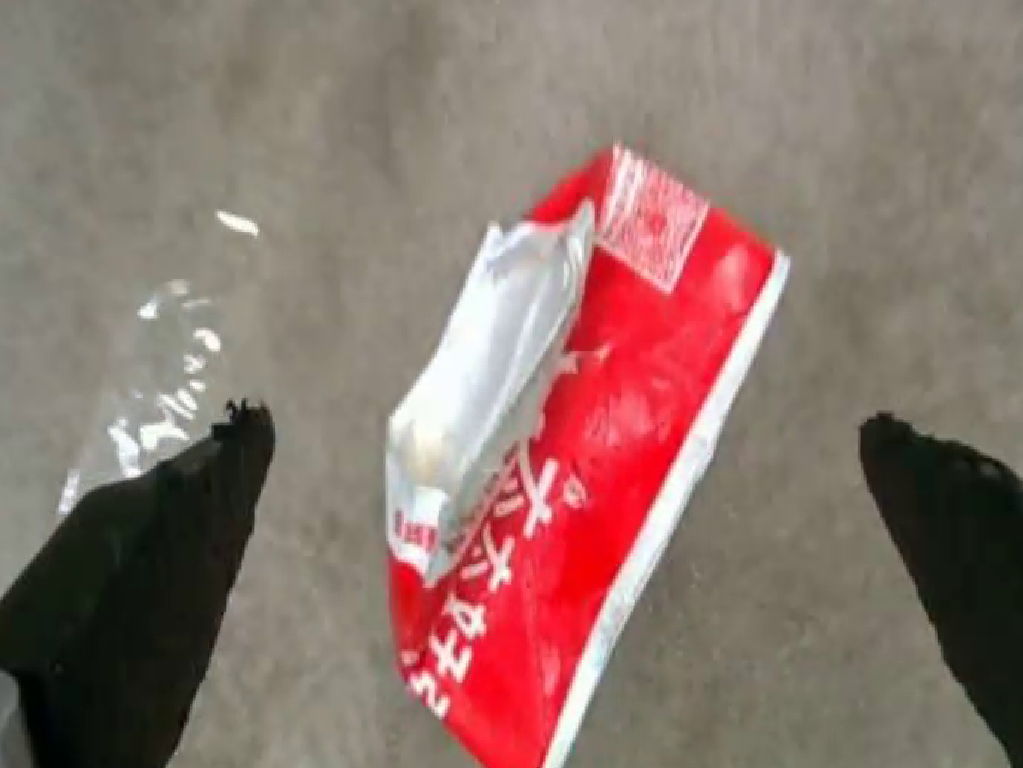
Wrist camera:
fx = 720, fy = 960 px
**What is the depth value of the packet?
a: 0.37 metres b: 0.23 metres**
b

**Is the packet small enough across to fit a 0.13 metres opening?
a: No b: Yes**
b

